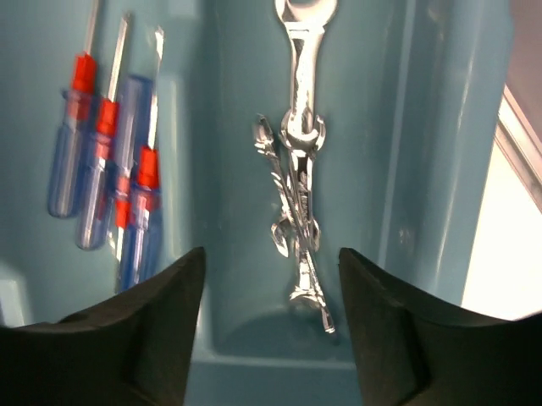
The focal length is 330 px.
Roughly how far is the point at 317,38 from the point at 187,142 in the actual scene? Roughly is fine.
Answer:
11 cm.
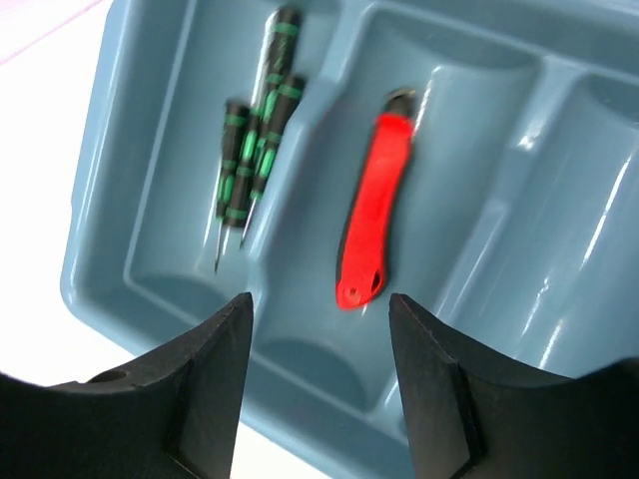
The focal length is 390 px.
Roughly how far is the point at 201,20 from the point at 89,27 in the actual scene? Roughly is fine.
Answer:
15 cm.
